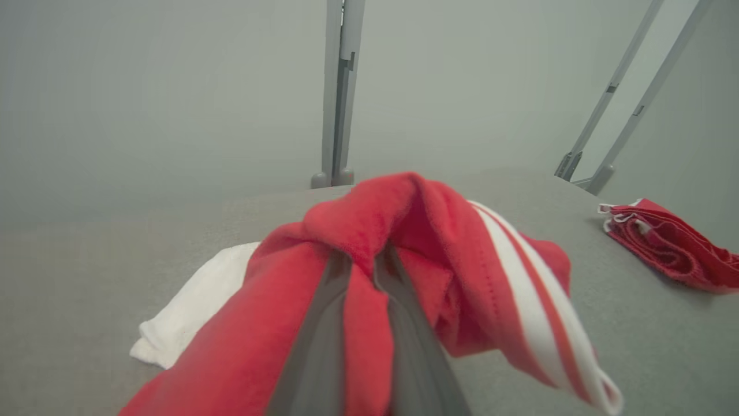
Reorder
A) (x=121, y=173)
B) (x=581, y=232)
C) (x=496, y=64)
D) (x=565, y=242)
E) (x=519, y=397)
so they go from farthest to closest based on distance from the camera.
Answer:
(x=496, y=64) > (x=121, y=173) > (x=581, y=232) > (x=565, y=242) > (x=519, y=397)

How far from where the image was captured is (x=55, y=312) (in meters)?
0.195

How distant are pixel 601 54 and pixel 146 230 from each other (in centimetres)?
125.3

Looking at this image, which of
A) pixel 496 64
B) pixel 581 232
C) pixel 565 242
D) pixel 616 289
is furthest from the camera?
pixel 496 64

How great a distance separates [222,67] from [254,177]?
22.0 centimetres

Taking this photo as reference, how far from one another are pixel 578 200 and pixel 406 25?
473 mm

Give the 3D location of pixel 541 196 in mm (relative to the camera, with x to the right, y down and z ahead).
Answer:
(279, -42, 456)

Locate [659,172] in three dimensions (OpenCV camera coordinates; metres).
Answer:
(0.985, -0.171, 0.921)

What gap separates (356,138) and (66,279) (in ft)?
1.875

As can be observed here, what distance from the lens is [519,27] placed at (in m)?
0.690

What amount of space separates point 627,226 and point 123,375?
0.534 meters

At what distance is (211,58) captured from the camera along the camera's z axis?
1.515 ft

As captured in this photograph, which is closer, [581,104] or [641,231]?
[641,231]

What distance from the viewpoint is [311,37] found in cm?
51.3

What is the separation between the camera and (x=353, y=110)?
63.9 cm

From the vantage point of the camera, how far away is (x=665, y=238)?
1.063 ft

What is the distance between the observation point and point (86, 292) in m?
0.213

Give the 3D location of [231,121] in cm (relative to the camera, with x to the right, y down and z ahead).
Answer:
(-26.2, -19.3, 53.3)

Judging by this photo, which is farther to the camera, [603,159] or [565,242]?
[603,159]

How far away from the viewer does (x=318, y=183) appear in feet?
2.294

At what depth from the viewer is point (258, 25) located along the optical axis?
0.465m

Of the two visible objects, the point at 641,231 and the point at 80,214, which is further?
the point at 80,214

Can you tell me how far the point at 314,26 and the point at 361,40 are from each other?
3.87 inches
